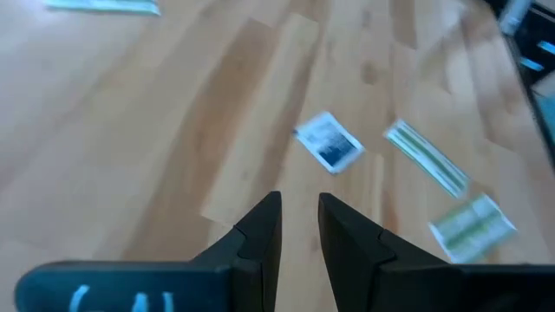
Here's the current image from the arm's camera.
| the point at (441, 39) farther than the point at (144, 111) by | 0.214 m |
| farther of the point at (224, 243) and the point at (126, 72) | The point at (126, 72) |
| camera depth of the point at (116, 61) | 0.228 m |
